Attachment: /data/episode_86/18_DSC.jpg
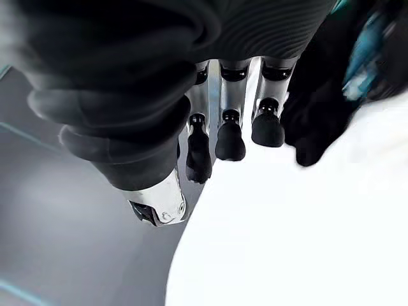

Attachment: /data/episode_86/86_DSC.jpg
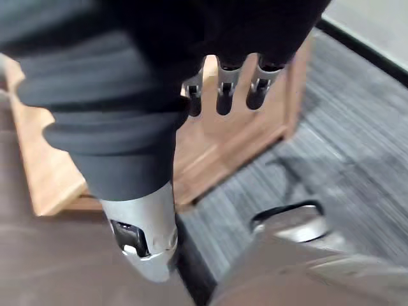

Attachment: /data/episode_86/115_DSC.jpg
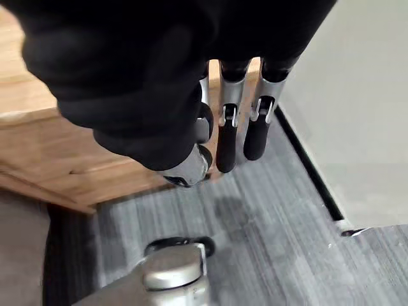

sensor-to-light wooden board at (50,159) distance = 31.3 cm.
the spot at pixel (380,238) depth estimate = 62.1 cm.
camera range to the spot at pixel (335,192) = 51.5 cm.
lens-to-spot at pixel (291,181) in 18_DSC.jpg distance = 18.8 cm.
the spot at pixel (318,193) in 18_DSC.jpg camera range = 15.9 cm.
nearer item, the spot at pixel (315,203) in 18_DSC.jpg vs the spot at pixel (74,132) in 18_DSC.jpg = The spot at pixel (74,132) in 18_DSC.jpg.
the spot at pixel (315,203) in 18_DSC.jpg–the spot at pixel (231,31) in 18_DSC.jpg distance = 14.7 cm.
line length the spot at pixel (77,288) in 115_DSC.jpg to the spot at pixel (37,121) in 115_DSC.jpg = 51.5 cm.
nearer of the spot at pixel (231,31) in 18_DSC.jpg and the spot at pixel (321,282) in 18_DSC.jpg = The spot at pixel (231,31) in 18_DSC.jpg.
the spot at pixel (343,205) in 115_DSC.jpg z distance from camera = 50.8 cm.
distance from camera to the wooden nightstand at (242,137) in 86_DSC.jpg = 42.9 cm.
